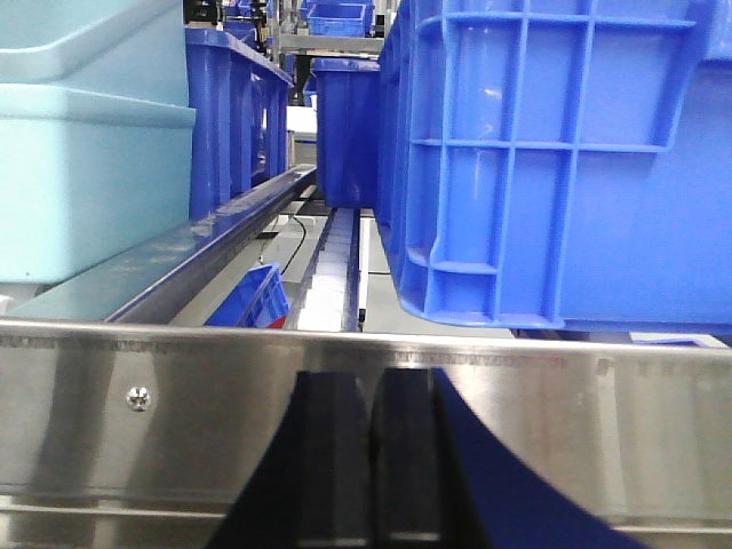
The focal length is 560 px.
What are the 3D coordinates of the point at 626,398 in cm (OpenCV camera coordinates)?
(9.8, 5.3, 21.2)

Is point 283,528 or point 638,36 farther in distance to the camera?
point 638,36

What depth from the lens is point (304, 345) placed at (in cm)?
20.8

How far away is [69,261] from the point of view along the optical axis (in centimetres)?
29.9

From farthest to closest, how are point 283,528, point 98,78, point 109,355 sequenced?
point 98,78
point 109,355
point 283,528

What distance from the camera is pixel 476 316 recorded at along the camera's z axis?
260 millimetres

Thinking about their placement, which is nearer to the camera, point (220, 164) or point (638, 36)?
point (638, 36)

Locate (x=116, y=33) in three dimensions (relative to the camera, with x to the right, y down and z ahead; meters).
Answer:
(-0.148, -0.132, 0.339)

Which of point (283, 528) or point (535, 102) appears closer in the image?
point (283, 528)

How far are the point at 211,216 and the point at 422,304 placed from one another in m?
0.285

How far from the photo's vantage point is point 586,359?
21.2cm

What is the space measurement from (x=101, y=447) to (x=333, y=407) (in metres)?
0.148

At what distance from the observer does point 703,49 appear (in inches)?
8.77

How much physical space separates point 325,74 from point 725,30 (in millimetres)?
485

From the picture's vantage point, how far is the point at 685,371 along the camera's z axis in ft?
0.698

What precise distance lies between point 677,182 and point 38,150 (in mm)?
299

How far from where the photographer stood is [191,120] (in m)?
0.479

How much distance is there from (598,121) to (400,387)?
18.6 centimetres

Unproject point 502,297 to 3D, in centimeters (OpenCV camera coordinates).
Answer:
(6.4, 2.0, 26.2)

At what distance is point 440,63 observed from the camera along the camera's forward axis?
0.244 m

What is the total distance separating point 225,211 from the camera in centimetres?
51.6

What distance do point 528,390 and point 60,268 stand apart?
9.40 inches

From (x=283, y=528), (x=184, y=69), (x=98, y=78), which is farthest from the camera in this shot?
(x=184, y=69)
